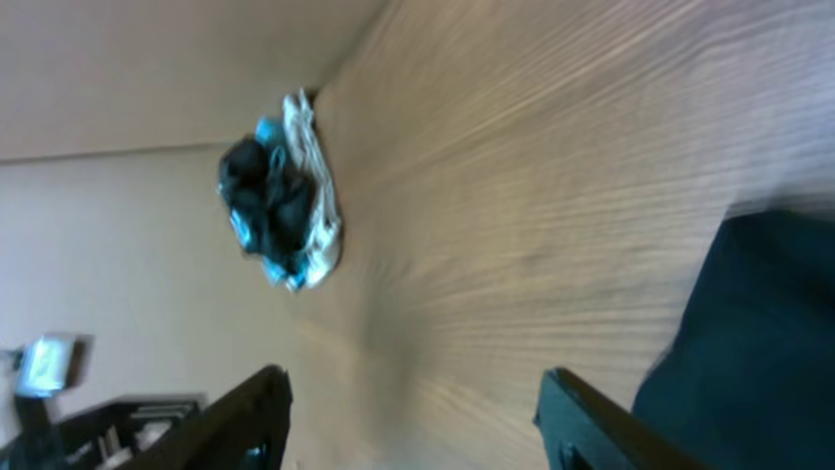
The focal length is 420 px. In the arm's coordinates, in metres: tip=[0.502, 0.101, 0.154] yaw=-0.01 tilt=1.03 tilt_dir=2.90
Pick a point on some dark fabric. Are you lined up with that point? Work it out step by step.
Dark fabric: at (737, 392)
Spot straight below the gripper: (741, 271)
Offset right in the picture ≈ 0.008 m
Offset up in the picture ≈ -0.053 m
Picture right, in the arm's axes = (cos(yaw), sin(yaw)) = (cos(-0.01), sin(-0.01)) = (1.000, -0.010)
Picture up, in the arm's axes = (-sin(yaw), cos(yaw)) = (0.010, 1.000)
Move = offset right × picture right + offset up × picture up = 0.008 × (1.000, -0.010) + (-0.053) × (0.010, 1.000) = (0.007, -0.053) m
New position = tip + move = (0.502, 0.101) + (0.007, -0.053) = (0.509, 0.048) m
Length of the move = √(0.007² + (-0.053)²) = 0.053 m
Lined up (within 0.02 m)? 0.053 ≥ 0.02, so no
